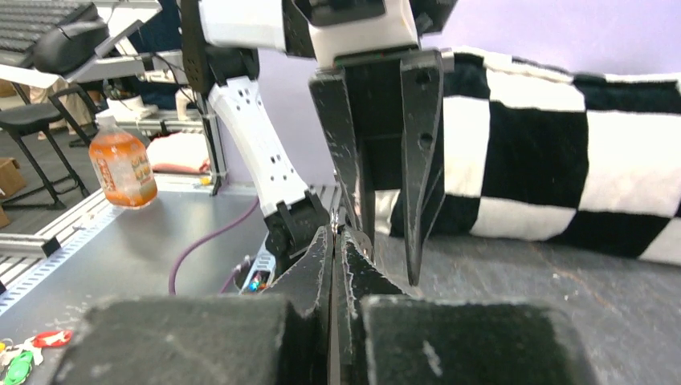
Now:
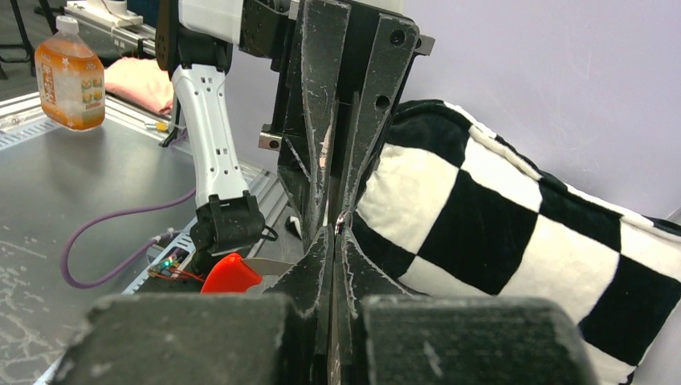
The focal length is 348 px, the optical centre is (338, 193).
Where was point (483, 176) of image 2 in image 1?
[515, 99]
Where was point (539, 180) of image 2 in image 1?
[573, 82]
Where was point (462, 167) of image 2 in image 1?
[491, 98]
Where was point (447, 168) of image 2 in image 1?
[477, 105]
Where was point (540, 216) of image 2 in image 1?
[588, 112]
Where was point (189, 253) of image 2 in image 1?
[270, 271]
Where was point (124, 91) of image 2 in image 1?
[165, 164]
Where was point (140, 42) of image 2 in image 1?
[163, 123]
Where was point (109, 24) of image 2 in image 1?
[133, 119]
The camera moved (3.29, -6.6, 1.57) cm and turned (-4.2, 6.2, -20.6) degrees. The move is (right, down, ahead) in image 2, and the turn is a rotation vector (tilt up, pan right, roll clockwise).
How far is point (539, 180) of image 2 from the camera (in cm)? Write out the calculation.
In image 1: (573, 82)
Lens distortion: small
Corrected for the turn = (573, 82) rotated by (4.2, -6.2, 20.6) degrees = (552, 142)
Shift in y = 142 - 180 = -38 px
Pixels from centre = 142 - 193 = -51 px
Depth = (focal length × move down - pixels from centre × move ahead) / shift = (348 × (-6.6) - (-51) × 1.57) / (-38) = (-2296.8 - (-80.07)) / (-38) = -2216.73 / (-38) = 58.3 cm
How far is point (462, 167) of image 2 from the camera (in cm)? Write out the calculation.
In image 1: (491, 98)
Lens distortion: small
Corrected for the turn = (491, 98) rotated by (4.2, -6.2, 20.6) degrees = (478, 128)
Shift in y = 128 - 167 = -39 px
Pixels from centre = 128 - 193 = -65 px
Depth = (focal length × move down - pixels from centre × move ahead) / shift = (348 × (-6.6) - (-65) × 1.57) / (-39) = (-2296.8 - (-102.05)) / (-39) = -2194.75 / (-39) = 56.3 cm
